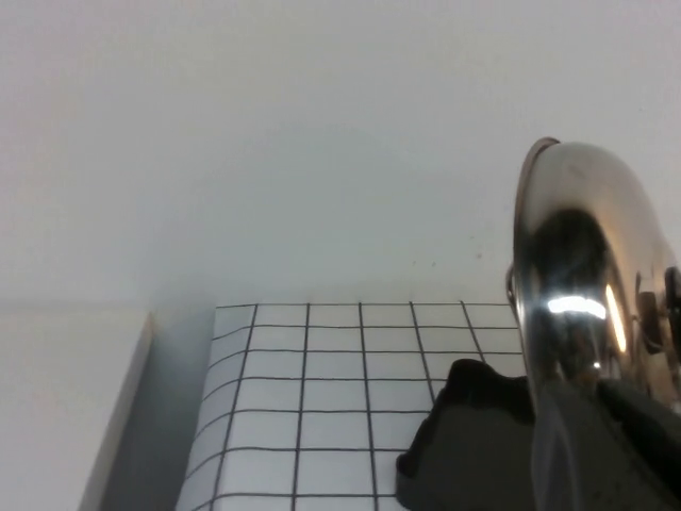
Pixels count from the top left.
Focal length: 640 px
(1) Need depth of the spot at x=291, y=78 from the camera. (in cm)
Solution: Roughly 56.0cm.
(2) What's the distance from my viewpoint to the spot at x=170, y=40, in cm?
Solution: About 54.4cm from the camera.
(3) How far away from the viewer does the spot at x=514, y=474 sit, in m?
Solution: Depth: 0.430m.
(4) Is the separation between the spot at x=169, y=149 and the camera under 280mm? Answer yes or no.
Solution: no
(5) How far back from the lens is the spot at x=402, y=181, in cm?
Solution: It's 60.4cm away.
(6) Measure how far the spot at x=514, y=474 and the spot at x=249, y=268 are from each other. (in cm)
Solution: Roughly 32.1cm.
